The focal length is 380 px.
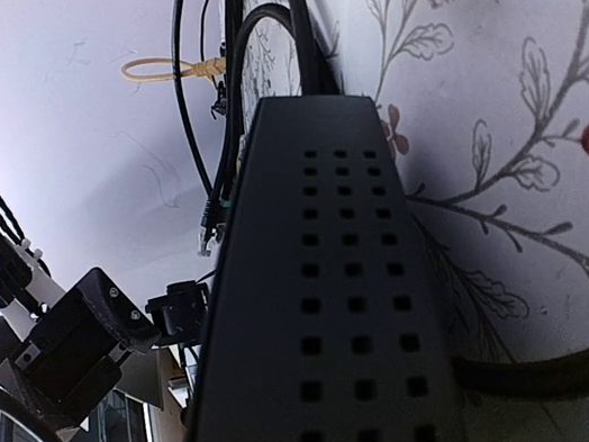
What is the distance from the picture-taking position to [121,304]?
226 millimetres

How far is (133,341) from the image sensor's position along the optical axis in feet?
0.657

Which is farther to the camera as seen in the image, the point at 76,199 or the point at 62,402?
the point at 76,199

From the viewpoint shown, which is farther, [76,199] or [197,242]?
[197,242]

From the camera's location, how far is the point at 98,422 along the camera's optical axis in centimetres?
412.0

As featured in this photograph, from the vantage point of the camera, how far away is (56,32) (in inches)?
16.09

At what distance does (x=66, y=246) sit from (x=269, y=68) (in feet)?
1.998

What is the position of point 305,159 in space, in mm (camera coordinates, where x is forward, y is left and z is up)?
(64, -2, 10)

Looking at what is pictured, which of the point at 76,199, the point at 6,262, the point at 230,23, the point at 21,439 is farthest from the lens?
the point at 21,439

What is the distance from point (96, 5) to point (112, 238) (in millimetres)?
408

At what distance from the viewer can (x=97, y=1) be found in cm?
40.4

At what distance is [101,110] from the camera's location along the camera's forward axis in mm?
509

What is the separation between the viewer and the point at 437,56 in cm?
6.5

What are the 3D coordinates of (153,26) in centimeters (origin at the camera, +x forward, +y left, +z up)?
(45.7, 19.7, 26.5)

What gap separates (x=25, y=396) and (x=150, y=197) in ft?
1.609

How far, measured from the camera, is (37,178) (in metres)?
0.533

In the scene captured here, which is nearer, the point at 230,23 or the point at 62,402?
the point at 62,402

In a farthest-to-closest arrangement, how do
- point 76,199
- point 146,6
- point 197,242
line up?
point 197,242, point 76,199, point 146,6

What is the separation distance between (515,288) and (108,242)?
712 mm

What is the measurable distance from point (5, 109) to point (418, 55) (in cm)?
60.4

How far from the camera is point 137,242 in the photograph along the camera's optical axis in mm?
678

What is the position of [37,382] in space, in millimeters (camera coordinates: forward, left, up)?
(202, 173, -107)

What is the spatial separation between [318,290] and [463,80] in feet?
0.147
